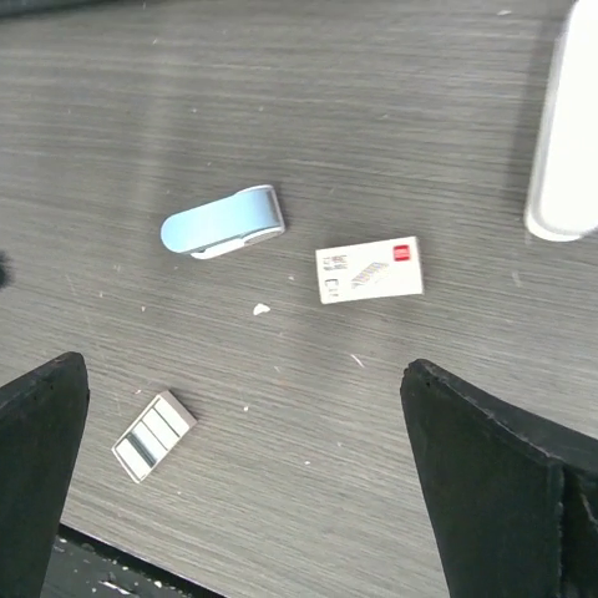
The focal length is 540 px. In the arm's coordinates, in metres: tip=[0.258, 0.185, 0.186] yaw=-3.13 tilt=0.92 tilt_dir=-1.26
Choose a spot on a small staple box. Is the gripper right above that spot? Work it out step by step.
Small staple box: at (162, 422)
Going straight down, the gripper lands at: (354, 335)
Offset right in the picture ≈ -0.124 m
Offset up in the picture ≈ -0.061 m
Picture right, in the arm's axes = (cos(yaw), sin(yaw)) = (cos(-3.13), sin(-3.13)) = (-1.000, -0.012)
Picture up, in the arm's axes = (-sin(yaw), cos(yaw)) = (0.012, -1.000)
Move = offset right × picture right + offset up × picture up = -0.124 × (-1.000, -0.012) + (-0.061) × (0.012, -1.000) = (0.123, 0.062) m
Goal = tip + move = (0.258, 0.185) + (0.123, 0.062) = (0.381, 0.247) m
Length of the move = √(0.123² + 0.062²) = 0.138 m
Lined up (within 0.02 m)? 0.138 ≥ 0.02, so no
